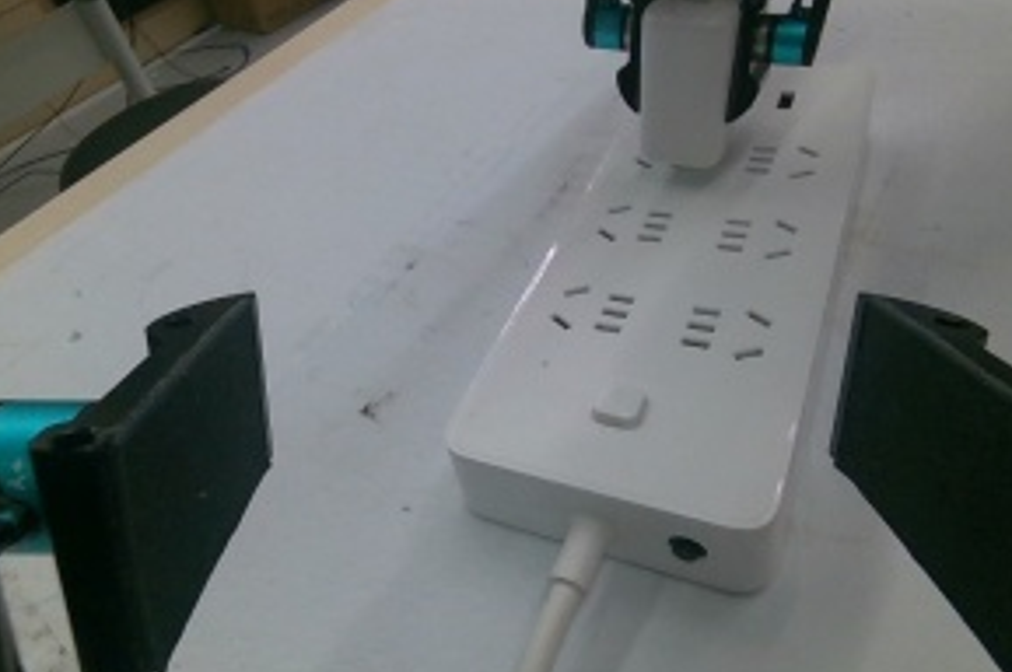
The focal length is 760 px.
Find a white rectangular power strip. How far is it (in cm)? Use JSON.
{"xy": [625, 421], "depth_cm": 19.4}
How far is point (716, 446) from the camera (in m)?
0.185
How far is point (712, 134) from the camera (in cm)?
24.4
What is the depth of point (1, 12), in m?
2.090
